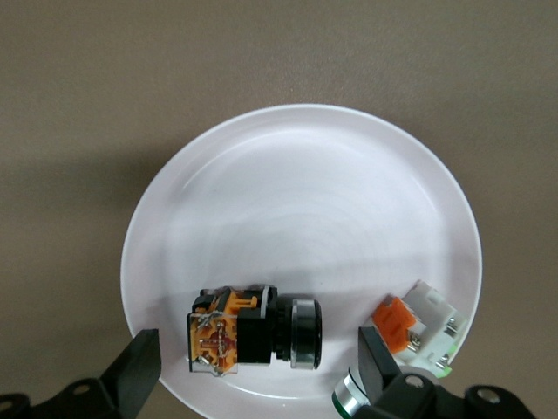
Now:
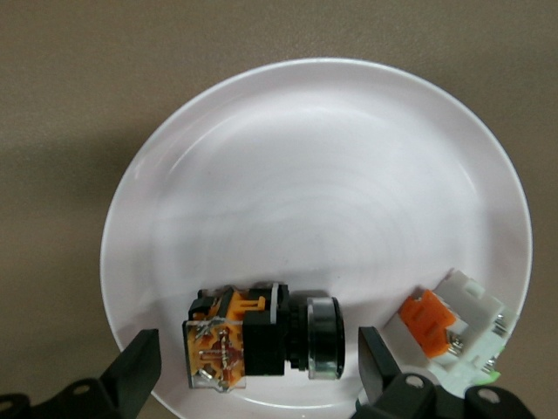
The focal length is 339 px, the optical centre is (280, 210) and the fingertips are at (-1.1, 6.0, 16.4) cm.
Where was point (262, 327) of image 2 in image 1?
[253, 321]
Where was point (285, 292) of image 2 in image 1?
[274, 294]
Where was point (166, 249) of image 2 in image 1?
[175, 253]
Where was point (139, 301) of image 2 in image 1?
[150, 296]
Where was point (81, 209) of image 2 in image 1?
[106, 215]
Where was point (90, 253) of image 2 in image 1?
[110, 254]
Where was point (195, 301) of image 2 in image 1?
[198, 298]
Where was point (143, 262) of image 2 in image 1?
[156, 263]
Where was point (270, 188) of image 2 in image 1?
[266, 205]
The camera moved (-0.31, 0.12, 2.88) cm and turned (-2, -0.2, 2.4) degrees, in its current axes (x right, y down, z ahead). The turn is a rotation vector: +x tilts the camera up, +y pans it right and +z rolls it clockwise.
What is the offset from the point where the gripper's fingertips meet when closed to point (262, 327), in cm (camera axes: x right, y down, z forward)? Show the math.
Same point in image 1: (253, 321)
Lens distortion: small
With the camera's turn undone = (253, 321) rotated by (2, 0.2, -2.4) degrees = (259, 309)
Disparity in y = 309 − 327 = -18 px
Pixels from centre = 309 − 210 = 99 px
Depth = (focal length × move down − pixels from centre × move ahead) / disparity = (339 × 0.12 − 99 × 2.88) / (-18) = (40.68 − 285.12) / (-18) = -244.44 / (-18) = 13.6 cm
Right of the camera = (x − centre x) × depth / focal length = (262 − 280) × 13.6 / 339 = -0.7 cm
Down from the camera = (y − centre y) × depth / focal length = (327 − 210) × 13.6 / 339 = 4.7 cm
Offset = (right, down, depth) − fingertips = (-0.7, 4.7, 13.6) − (-1.1, 6.0, 16.4) = (0.4, -1.3, -2.8) cm
Is that point where the fingertips would close? maybe
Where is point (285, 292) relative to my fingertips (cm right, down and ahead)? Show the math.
Same point in image 1: (274, 294)
Lens distortion: small, but the shift is too small to rely on once the turn is undone
Depth by eye ≈ 15.3 cm
Right of the camera = (x − centre x) × depth / focal length = (285 − 280) × 15.3 / 339 = 0.2 cm
Down from the camera = (y − centre y) × depth / focal length = (292 − 210) × 15.3 / 339 = 3.7 cm
Offset = (right, down, depth) − fingertips = (0.2, 3.7, 15.3) − (-1.1, 6.0, 16.4) = (1.3, -2.3, -1.1) cm
Is that point where the fingertips would close? no
